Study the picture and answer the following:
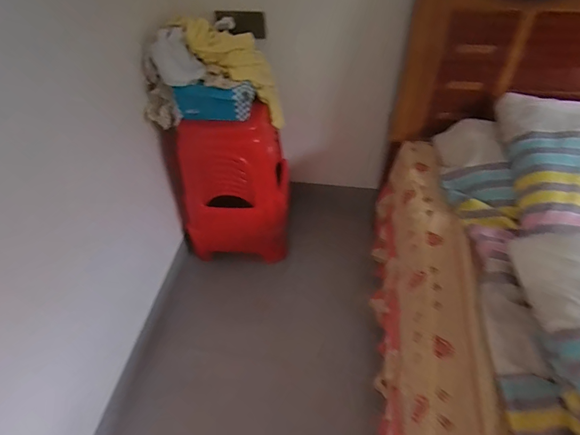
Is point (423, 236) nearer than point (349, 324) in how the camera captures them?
Yes

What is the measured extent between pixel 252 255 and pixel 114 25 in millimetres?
1009

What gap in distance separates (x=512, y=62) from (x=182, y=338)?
1467mm

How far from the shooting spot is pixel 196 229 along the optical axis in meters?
1.423

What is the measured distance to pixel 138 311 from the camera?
1.185 meters

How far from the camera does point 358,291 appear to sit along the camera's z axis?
163.0cm

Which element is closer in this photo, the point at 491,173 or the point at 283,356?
the point at 491,173

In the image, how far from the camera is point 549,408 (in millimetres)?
663

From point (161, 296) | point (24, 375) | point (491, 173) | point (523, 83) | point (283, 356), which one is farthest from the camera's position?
point (283, 356)

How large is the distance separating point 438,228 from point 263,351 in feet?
3.124

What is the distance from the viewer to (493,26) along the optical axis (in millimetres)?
1059

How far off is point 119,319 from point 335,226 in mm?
1008

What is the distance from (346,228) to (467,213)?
778 millimetres

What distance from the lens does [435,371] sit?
0.753 m

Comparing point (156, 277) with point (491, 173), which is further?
point (156, 277)

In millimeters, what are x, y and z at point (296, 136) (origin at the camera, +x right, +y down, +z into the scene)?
(27, -360, 1637)

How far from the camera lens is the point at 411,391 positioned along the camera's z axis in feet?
2.570

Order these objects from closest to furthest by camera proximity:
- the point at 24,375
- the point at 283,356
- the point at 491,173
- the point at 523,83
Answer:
the point at 24,375 < the point at 491,173 < the point at 523,83 < the point at 283,356

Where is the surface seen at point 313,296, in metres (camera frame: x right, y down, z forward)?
(0.107, 0.355, 1.659)

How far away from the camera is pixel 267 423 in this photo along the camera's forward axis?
58.53 inches

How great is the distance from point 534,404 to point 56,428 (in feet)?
3.543

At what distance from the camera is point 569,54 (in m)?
1.086

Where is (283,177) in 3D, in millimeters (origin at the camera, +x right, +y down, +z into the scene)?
(-26, -156, 1443)
